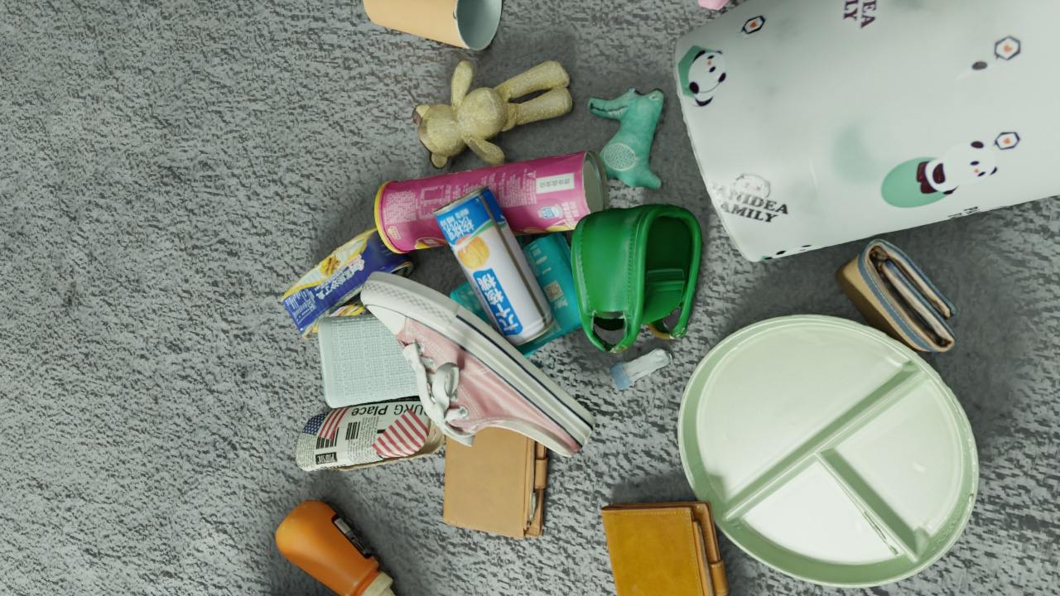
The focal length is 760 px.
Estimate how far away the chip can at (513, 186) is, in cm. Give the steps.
Edge pixels: (375, 221), (606, 185)
Real size parallel to the image plane ≈ 21.8 cm
Apparent size = √((606 - 375)² + (221 - 185)²) = 234 px
Depth = focal length · real size / apparent size = 760 · 21.8 / 234 = 70.8 cm
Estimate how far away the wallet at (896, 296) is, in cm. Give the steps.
Edge pixels: (858, 254), (948, 350)
Real size parallel to the image plane ≈ 10.0 cm
Apparent size = √((948 - 858)² + (350 - 254)²) = 132 px
Depth = focal length · real size / apparent size = 760 · 10.0 / 132 = 57.6 cm
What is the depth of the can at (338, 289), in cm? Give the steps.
Edge pixels: (301, 334), (402, 254)
Real size parallel to the image plane ≈ 13.3 cm
Apparent size = √((402 - 301)² + (334 - 254)²) = 129 px
Depth = focal length · real size / apparent size = 760 · 13.3 / 129 = 78.4 cm
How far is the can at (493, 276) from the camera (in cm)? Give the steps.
Edge pixels: (458, 198), (532, 340)
Real size parallel to the image plane ≈ 13.8 cm
Apparent size = √((532 - 458)² + (340 - 198)²) = 160 px
Depth = focal length · real size / apparent size = 760 · 13.8 / 160 = 65.5 cm
